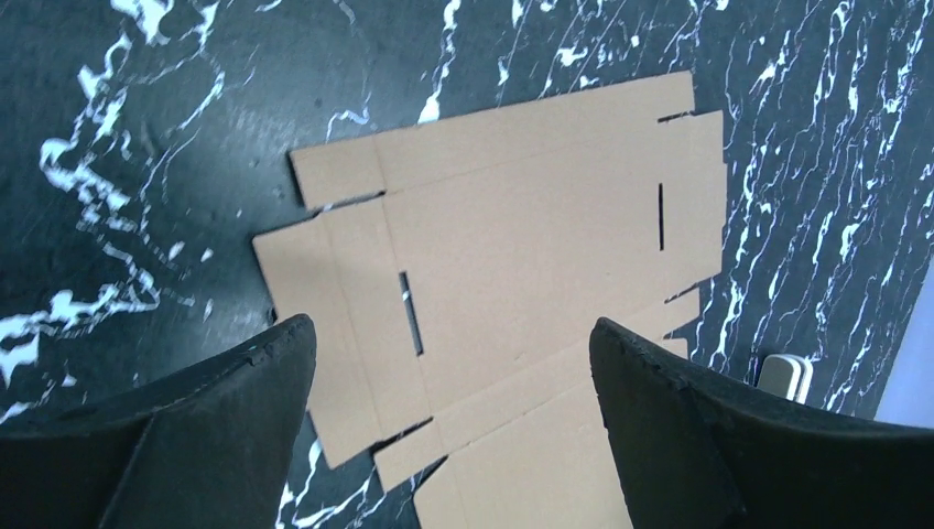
The side of the gripper that the cardboard near (543, 220) is on is the right.
Counting only the direction the gripper points, the cardboard near (543, 220) is ahead of the jaw tips by 123 mm.
